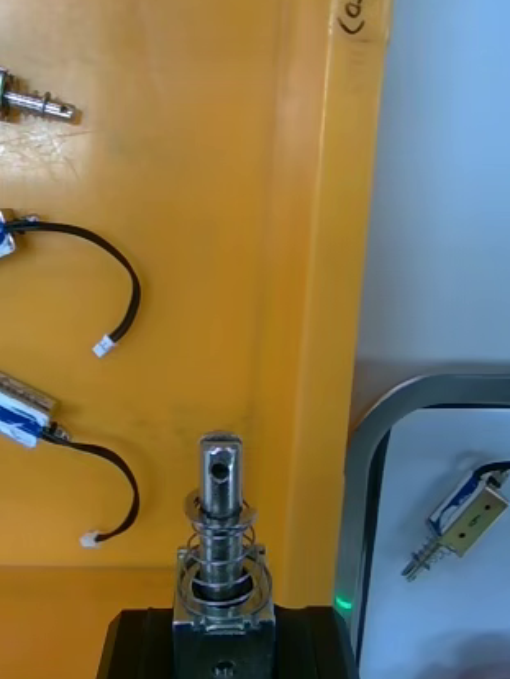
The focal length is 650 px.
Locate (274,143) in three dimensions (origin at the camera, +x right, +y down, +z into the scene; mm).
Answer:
(7, -70, 228)

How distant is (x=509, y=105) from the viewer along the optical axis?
0.24 m

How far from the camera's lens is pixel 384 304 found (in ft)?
0.82

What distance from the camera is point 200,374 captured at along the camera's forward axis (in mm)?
247

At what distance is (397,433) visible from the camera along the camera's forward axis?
261mm

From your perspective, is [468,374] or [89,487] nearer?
[468,374]

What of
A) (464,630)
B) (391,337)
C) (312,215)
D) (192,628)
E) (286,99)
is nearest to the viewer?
(192,628)

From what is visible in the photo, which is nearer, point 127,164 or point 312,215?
point 312,215

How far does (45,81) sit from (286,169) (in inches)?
3.51

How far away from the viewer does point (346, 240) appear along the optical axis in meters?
0.17

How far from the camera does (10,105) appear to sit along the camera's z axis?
211 millimetres

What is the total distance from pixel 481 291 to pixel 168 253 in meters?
0.12

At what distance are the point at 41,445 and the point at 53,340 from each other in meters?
0.04

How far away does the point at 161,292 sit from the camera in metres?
0.24

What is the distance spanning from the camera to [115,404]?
0.809ft

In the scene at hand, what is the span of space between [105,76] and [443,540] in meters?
0.21

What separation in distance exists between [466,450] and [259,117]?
155 mm

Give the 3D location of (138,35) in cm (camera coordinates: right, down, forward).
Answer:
(-4.0, -10.4, 21.5)

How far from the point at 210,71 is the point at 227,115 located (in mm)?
16

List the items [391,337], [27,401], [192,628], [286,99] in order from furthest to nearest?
[391,337] → [27,401] → [286,99] → [192,628]

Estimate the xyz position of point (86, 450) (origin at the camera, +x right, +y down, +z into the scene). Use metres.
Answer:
(-0.062, 0.040, 0.233)

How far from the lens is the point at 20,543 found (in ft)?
0.84

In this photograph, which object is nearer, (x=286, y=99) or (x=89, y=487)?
(x=286, y=99)
